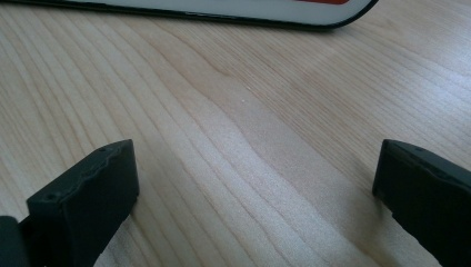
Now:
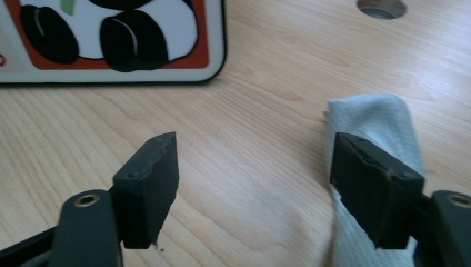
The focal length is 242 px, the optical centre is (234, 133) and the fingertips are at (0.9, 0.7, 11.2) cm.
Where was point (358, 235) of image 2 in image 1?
out of view
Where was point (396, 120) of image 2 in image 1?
out of view
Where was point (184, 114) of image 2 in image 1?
[303, 76]
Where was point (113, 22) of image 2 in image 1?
out of view
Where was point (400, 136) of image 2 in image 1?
out of view
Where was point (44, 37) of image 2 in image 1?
out of view
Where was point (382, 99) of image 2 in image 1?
out of view
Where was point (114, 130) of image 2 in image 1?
[195, 87]
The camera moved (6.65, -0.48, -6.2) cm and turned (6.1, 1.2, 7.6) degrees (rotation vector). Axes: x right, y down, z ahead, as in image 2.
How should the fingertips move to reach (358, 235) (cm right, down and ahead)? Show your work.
Same point in image 1: out of view, so can't triangulate
Depth by eye ≈ 12.6 cm
Right of the camera = (x − centre x) × depth ÷ focal length = (358 − 234) × 12.6 ÷ 242 = 6.5 cm
Down from the camera = (y − centre y) × depth ÷ focal length = (235 − 133) × 12.6 ÷ 242 = 5.3 cm
Offset = (right, down, depth) − fingertips = (6.5, 5.3, 12.6) − (0.9, 0.7, 11.2) = (5.6, 4.6, 1.4) cm
Between the fingers? no
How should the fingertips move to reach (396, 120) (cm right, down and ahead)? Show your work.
Same point in image 1: out of view, so can't triangulate
Depth by eye ≈ 14.3 cm
Right of the camera = (x − centre x) × depth ÷ focal length = (396 − 234) × 14.3 ÷ 242 = 9.6 cm
Down from the camera = (y − centre y) × depth ÷ focal length = (120 − 133) × 14.3 ÷ 242 = -0.8 cm
Offset = (right, down, depth) − fingertips = (9.6, -0.8, 14.3) − (0.9, 0.7, 11.2) = (8.7, -1.5, 3.1) cm
Between the fingers? no
